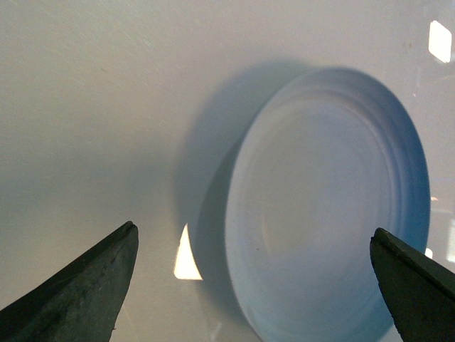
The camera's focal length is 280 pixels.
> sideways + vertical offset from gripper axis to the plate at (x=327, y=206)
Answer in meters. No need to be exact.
right 0.07, down 0.06
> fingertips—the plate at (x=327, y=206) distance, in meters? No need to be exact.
0.14
